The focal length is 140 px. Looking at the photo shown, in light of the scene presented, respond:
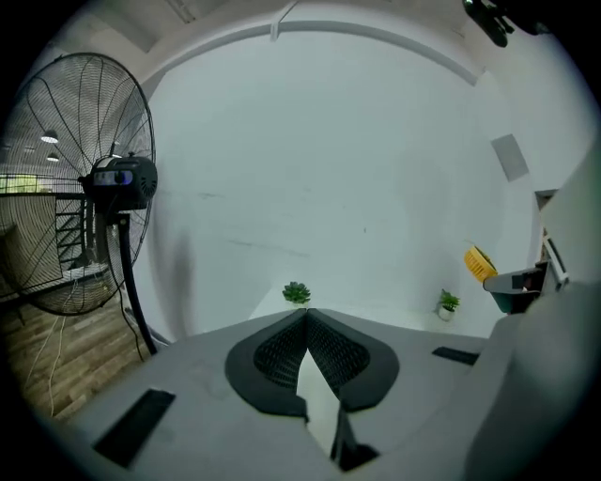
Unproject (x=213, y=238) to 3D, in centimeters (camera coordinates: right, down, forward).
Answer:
(-31.7, -1.1, 45.8)

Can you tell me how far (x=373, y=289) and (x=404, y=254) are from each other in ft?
0.497

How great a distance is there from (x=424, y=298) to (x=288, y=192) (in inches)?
23.57

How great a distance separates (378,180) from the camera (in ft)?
1.243

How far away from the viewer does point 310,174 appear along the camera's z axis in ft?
1.312

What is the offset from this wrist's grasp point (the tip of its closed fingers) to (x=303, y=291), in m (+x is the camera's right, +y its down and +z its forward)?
(-0.005, 0.068, 0.221)

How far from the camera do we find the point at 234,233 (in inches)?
17.60

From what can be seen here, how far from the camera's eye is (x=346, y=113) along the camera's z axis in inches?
14.20

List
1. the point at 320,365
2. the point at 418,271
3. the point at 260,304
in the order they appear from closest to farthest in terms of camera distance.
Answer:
the point at 320,365 → the point at 260,304 → the point at 418,271

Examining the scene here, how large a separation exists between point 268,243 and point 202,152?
1.467 feet

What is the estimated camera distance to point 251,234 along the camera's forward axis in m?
0.441

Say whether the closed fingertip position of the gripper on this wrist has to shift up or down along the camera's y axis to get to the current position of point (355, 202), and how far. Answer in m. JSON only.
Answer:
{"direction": "up", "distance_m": 0.168}

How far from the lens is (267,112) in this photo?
386 mm

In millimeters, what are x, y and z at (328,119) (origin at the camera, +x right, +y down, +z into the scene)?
(82, -392, 371)

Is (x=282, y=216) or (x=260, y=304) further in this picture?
(x=282, y=216)

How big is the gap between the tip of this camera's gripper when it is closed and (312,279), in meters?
0.332

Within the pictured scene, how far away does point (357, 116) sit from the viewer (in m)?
0.359

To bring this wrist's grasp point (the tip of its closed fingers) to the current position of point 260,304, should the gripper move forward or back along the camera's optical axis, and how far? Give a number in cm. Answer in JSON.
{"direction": "forward", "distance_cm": 24.4}

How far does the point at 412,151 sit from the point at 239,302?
0.797 meters

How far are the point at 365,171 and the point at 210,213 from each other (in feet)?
1.745

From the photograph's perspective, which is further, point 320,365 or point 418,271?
point 418,271

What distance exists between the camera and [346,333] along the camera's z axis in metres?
0.071

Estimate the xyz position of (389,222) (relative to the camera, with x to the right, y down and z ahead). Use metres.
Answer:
(0.262, -0.058, 0.390)

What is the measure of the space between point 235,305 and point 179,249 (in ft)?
1.092

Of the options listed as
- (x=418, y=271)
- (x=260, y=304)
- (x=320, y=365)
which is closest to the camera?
(x=320, y=365)

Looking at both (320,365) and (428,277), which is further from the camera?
(428,277)

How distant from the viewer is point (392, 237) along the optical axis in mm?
393
